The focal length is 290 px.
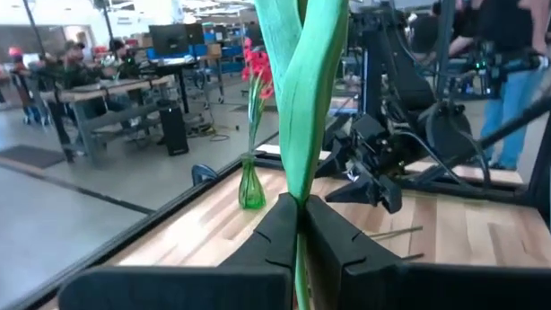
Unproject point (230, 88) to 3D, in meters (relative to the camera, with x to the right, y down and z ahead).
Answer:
(-0.923, -1.348, 5.934)

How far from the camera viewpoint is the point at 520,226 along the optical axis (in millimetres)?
561

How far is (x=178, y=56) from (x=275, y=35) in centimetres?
497.8

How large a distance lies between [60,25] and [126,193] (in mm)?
2799

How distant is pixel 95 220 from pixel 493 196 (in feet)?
8.733

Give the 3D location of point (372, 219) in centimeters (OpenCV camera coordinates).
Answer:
(20.7, 13.8, 61.7)

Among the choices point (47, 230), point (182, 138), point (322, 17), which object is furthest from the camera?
point (182, 138)

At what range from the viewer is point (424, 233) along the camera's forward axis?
0.564m

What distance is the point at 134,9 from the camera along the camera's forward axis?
4376mm

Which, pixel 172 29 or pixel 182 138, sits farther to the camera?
pixel 172 29

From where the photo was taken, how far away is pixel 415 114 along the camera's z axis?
1.508 feet

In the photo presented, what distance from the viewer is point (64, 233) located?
223.2 centimetres

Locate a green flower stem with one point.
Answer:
[298,252]

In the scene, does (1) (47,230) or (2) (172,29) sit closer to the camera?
(1) (47,230)

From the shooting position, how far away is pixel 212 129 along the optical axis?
4590mm

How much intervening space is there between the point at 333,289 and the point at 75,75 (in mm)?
4172

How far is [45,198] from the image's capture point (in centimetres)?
280.0

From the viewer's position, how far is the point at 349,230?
7.5cm
